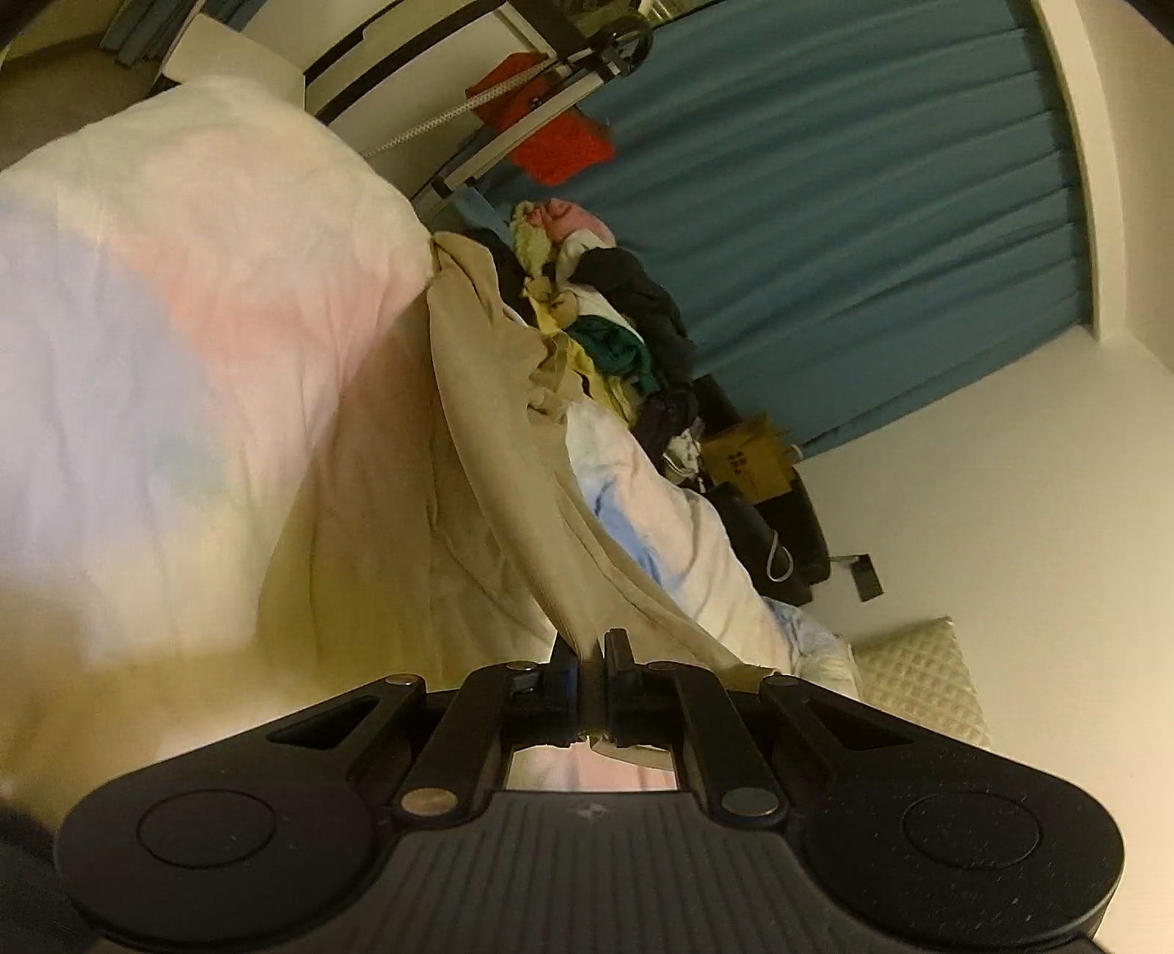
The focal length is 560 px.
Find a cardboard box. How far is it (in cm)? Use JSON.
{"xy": [748, 455], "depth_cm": 186.8}
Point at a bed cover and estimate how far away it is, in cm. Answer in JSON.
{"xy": [210, 276], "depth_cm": 30.4}
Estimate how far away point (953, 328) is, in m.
1.704
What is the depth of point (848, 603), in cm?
181.0
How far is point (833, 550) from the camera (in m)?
1.963
